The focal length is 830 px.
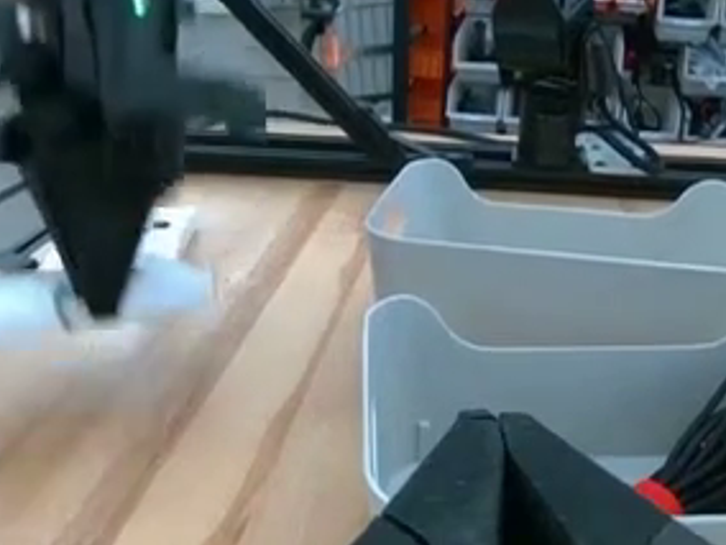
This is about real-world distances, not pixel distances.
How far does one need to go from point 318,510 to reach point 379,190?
39.3 cm

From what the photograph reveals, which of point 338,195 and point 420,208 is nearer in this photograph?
point 420,208

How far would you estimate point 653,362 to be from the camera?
0.338 metres

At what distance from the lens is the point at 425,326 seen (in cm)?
33.5

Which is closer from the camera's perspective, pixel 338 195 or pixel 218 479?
pixel 218 479

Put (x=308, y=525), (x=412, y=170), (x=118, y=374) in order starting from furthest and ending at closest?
(x=412, y=170) > (x=118, y=374) > (x=308, y=525)

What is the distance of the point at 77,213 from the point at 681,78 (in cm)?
190.3

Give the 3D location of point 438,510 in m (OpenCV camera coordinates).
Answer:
(0.007, 0.021, 0.074)

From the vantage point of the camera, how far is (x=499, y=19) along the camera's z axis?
25.34 inches

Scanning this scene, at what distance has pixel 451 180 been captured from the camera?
0.482 metres

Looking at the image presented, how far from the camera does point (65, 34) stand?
333mm

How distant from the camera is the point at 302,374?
1.410 ft

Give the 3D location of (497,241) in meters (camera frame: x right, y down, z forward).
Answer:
(0.080, -0.018, 0.486)

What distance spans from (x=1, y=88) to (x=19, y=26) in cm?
2.5

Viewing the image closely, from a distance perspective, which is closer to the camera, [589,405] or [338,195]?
[589,405]

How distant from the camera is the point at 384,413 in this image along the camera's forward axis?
0.326m

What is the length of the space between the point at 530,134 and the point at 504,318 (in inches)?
13.62

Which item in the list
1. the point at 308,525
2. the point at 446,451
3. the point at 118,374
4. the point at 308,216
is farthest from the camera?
the point at 308,216

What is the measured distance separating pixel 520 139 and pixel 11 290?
1.436 feet

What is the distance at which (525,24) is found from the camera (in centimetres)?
63.1

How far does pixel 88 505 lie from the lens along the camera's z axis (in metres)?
0.339

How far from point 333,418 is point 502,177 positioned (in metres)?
0.352

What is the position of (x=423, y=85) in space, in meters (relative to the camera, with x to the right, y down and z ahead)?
(0.176, -0.533, 2.390)
